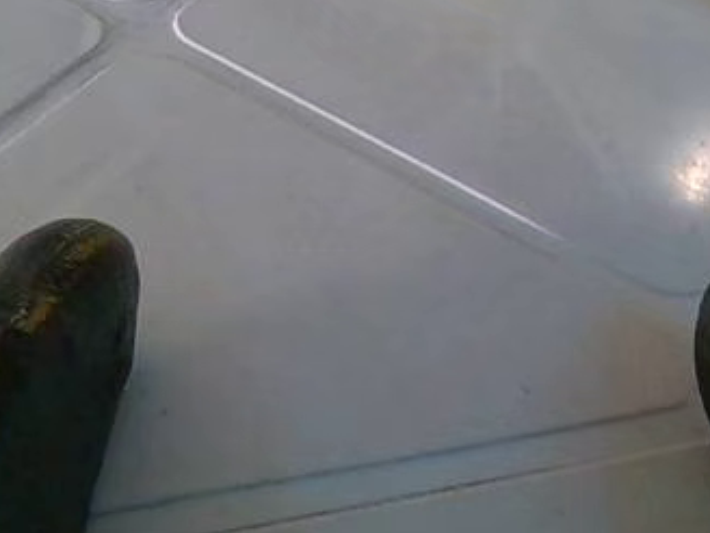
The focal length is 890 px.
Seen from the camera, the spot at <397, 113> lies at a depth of 14.5 cm.
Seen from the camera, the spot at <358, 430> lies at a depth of 10.3 cm.
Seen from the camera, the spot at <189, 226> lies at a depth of 12.2 cm.
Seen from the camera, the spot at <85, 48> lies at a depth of 14.9 cm.
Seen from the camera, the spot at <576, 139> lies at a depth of 14.4 cm.
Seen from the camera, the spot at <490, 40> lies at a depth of 16.2 cm.
